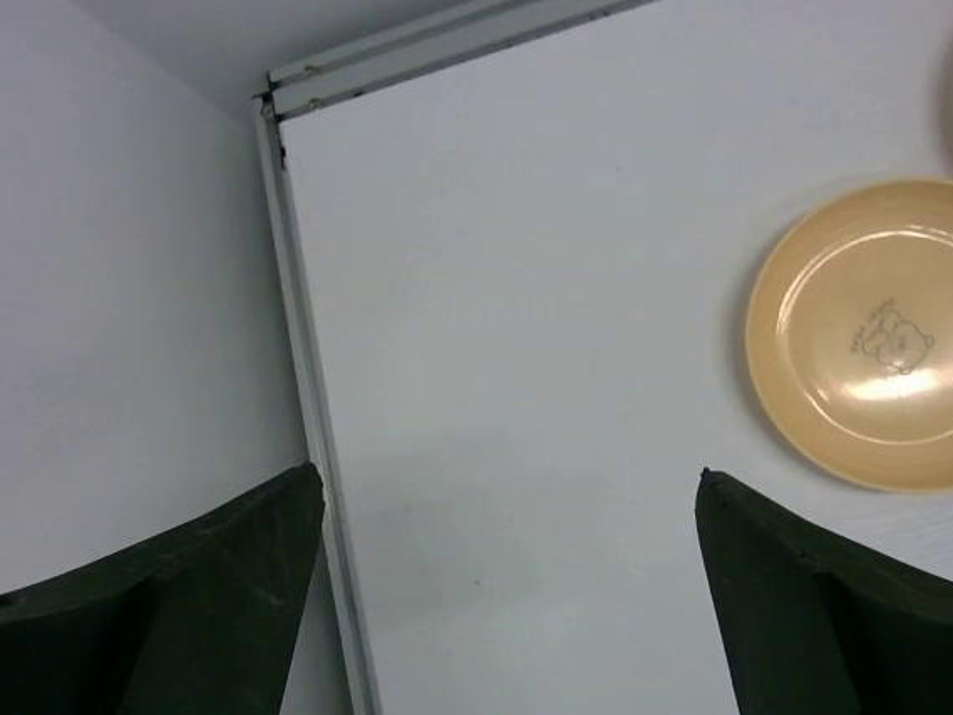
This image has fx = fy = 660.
how far ahead of the gripper tips is the round yellow-orange plastic plate at (910, 334) along its axis
(in centimeters) A rough figure will do. Spell it out.
twenty-two centimetres

